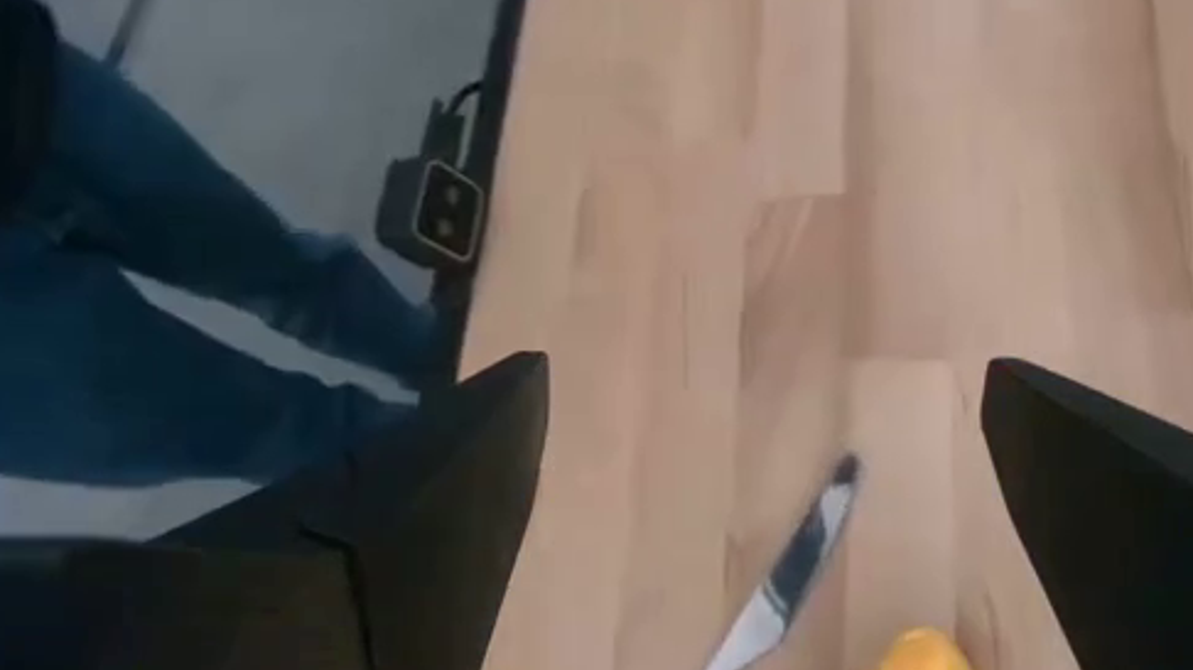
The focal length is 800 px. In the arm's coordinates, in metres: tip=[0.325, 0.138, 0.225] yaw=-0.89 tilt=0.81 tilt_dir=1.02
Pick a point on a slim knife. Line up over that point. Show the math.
Slim knife: at (757, 631)
Going straight down, the gripper lands at: (928, 512)
Gap right in the picture ≈ -0.070 m
Gap up in the picture ≈ -0.045 m
Picture right, in the arm's axes = (cos(yaw), sin(yaw)) = (cos(-0.89), sin(-0.89)) = (0.629, -0.777)
Picture up, in the arm's axes = (-sin(yaw), cos(yaw)) = (0.777, 0.629)
Move = gap right * picture right + gap up * picture up = -0.070 * (0.629, -0.777) + (-0.045) * (0.777, 0.629) = (-0.079, 0.026) m
New position = tip + move = (0.325, 0.138) + (-0.079, 0.026) = (0.246, 0.164) m
Distance to move = sqrt((-0.079)^2 + 0.026^2) = 0.083 m
Lined up before the move (within 0.02 m)? 0.083 >= 0.02, so no
